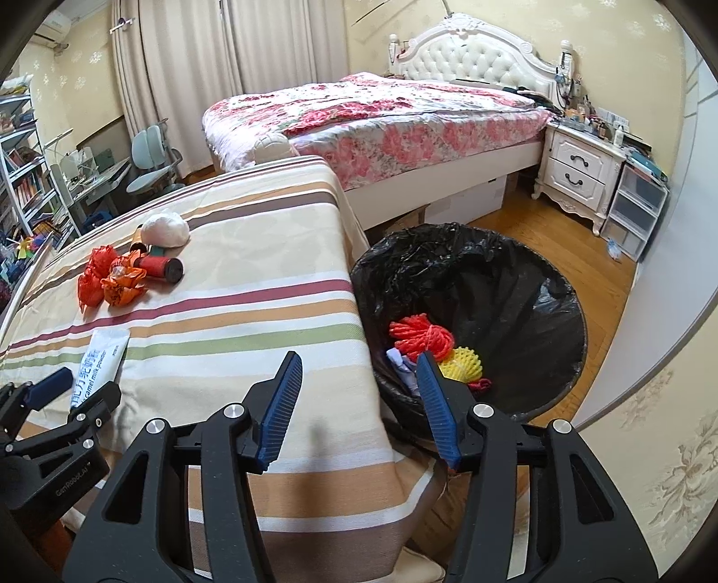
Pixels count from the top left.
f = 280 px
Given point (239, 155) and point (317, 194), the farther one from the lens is point (239, 155).
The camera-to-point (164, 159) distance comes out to one hundred seventy-seven centimetres.
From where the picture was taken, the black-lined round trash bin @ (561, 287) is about twenty-seven centimetres away.
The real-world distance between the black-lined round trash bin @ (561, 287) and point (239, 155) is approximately seventy-three centimetres.
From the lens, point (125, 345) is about sixteen centimetres away.
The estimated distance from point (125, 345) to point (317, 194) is twenty-five centimetres.
